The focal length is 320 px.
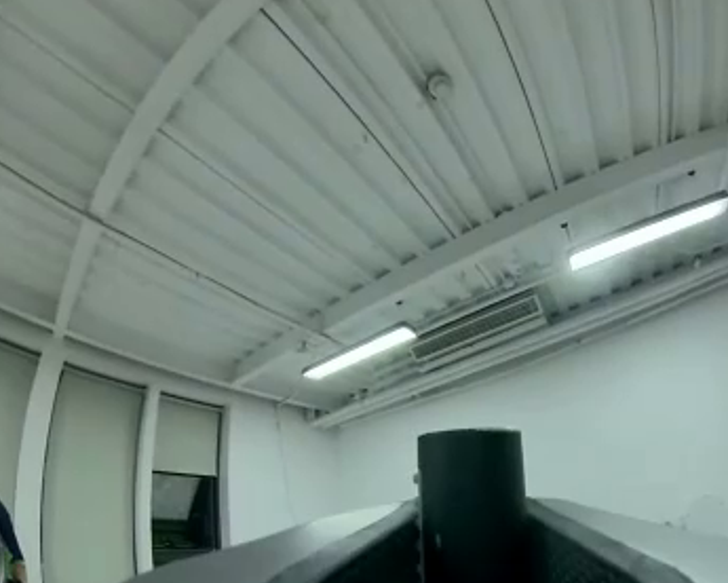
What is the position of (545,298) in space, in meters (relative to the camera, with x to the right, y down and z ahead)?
(1.652, 0.027, 2.604)

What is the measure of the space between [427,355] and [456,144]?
1861 mm

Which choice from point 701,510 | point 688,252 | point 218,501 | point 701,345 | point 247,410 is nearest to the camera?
point 701,510

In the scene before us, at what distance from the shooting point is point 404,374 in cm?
326.1

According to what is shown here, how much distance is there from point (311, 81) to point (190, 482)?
3.25m

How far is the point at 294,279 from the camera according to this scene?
7.674 feet

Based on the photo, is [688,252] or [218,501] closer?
[688,252]

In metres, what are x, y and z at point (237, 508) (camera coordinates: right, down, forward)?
(-1.344, 1.973, 2.686)

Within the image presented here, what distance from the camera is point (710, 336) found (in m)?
1.69

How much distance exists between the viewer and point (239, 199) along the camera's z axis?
1.79 meters

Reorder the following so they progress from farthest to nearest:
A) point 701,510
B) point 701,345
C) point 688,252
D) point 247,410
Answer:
point 247,410 → point 688,252 → point 701,345 → point 701,510

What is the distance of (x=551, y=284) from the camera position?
242.4 cm

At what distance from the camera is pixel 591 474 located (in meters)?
1.92

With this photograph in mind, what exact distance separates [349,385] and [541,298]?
7.689ft

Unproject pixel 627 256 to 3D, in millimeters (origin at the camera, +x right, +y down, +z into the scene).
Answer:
(2163, -390, 2074)

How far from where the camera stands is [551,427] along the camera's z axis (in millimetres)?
2359

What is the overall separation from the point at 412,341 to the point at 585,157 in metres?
2.04

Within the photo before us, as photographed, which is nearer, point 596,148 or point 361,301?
point 596,148

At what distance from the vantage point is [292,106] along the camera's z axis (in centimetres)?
139.7

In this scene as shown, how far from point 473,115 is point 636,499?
3.04 meters

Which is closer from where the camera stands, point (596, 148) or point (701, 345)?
point (596, 148)

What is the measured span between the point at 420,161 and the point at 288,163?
660mm

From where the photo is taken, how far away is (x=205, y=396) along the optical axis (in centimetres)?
314.2
